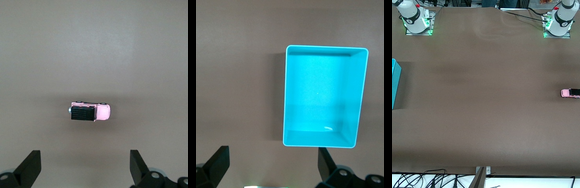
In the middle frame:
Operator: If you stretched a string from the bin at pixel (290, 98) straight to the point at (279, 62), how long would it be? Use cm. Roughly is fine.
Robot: around 14 cm
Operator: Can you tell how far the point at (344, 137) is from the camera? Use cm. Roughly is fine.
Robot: around 55 cm
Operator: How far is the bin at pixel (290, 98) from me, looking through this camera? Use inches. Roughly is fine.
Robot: around 22 in
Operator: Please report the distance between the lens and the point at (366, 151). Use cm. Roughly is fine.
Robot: around 60 cm
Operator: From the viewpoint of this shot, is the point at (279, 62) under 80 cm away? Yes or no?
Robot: yes
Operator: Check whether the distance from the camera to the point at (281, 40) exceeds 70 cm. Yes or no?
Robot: no
